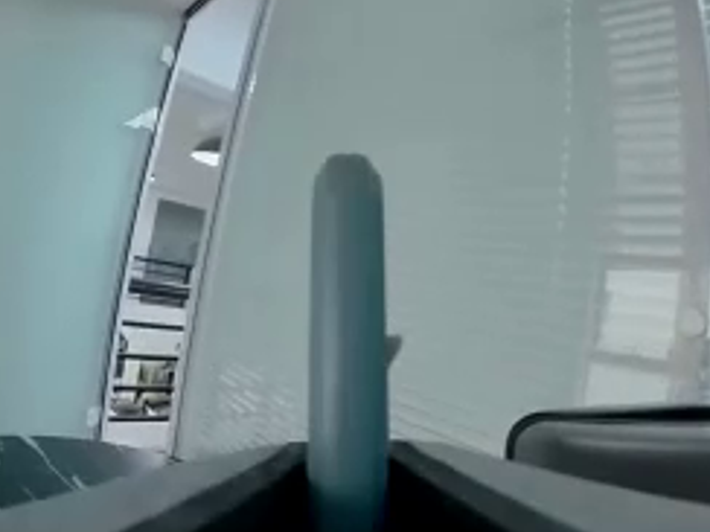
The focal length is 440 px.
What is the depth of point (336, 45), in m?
1.022
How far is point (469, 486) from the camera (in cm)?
7.9
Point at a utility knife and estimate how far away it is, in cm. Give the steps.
Pixel: (344, 370)
Edge pixels: (310, 409), (388, 410)
Size in pixels = √((388 − 310)² + (410 − 409)²) = 78 px
True size ≈ 1.8 cm
Distance = focal length × true size ÷ size in pixels = 440 × 1.8 ÷ 78 = 10.2 cm
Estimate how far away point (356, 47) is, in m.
0.967
